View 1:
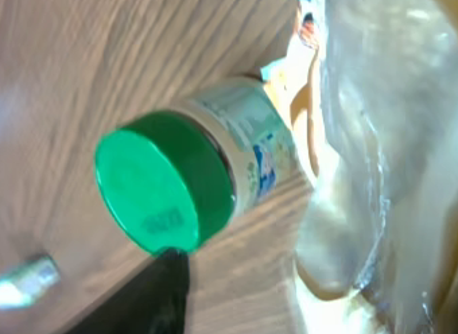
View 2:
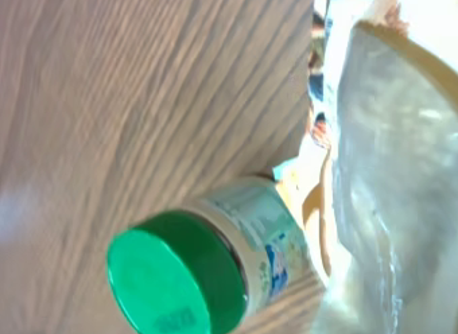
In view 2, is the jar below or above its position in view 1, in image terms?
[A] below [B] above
[A]
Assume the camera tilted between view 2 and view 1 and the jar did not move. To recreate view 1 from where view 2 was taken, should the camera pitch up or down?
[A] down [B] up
[A]
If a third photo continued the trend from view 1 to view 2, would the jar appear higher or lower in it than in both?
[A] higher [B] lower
[B]
